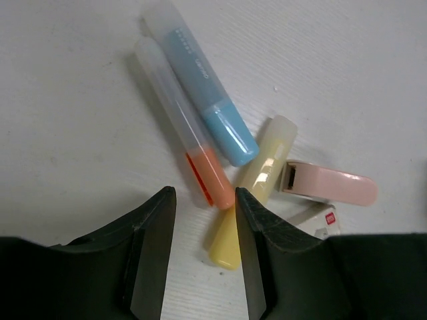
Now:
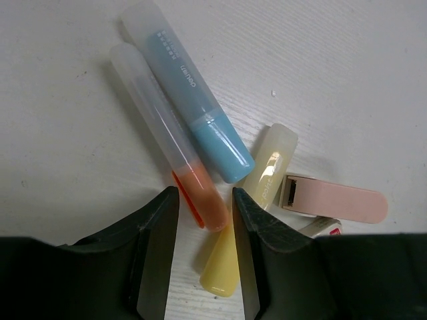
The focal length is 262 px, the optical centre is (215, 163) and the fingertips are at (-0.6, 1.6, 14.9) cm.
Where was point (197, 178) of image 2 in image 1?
[208, 160]
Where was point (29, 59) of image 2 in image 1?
[61, 50]
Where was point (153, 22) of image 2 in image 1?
[171, 20]
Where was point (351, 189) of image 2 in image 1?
[345, 174]
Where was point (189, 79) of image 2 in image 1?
[202, 71]
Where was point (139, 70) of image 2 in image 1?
[159, 61]
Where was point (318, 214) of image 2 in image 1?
[315, 196]
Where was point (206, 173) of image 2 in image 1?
[216, 156]
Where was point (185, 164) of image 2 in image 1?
[198, 146]
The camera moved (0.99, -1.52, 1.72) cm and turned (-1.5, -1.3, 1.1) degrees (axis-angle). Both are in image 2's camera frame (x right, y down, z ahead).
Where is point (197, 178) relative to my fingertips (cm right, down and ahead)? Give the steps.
In image 1: (208, 160)
Lens distortion: small
With the camera's turn undone = (208, 160) rotated by (1.5, 1.3, -1.1) degrees = (214, 153)
Shift in y = 153 - 178 = -25 px
Pixels from centre = 153 - 163 = -10 px
Depth = (focal length * move down - pixels from centre * move ahead) / shift = (262 * (-1.52) - (-10) * 1.72) / (-25) = (-398.24 - (-17.2)) / (-25) = -381.04 / (-25) = 15.2 cm
Right of the camera = (x - centre x) * depth / focal length = (197 - 215) * 15.2 / 262 = -1.0 cm
Down from the camera = (y - centre y) * depth / focal length = (178 - 163) * 15.2 / 262 = 0.9 cm
Offset = (right, down, depth) - fingertips = (-1.0, 0.9, 15.2) - (-0.6, 1.6, 14.9) = (-0.4, -0.7, 0.3) cm
Would the fingertips close on that exact spot? maybe
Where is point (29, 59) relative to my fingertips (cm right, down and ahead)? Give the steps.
In image 1: (61, 50)
Lens distortion: small
With the camera's turn undone = (61, 50) rotated by (1.5, 1.3, -1.1) degrees = (65, 46)
Shift in x = 65 - 29 = 36 px
Pixels from centre = 65 - 215 = -150 px
Depth = (focal length * move right - pixels from centre * move ahead) / shift = (262 * 0.99 - (-150) * 1.72) / 36 = (259.38 - (-258)) / 36 = 517.38 / 36 = 14.4 cm
Right of the camera: about -10.4 cm
Down from the camera: about -5.8 cm
Offset = (right, down, depth) - fingertips = (-10.4, -5.8, 14.4) - (-0.6, 1.6, 14.9) = (-9.8, -7.4, -0.5) cm
Would the fingertips close on that exact spot? no
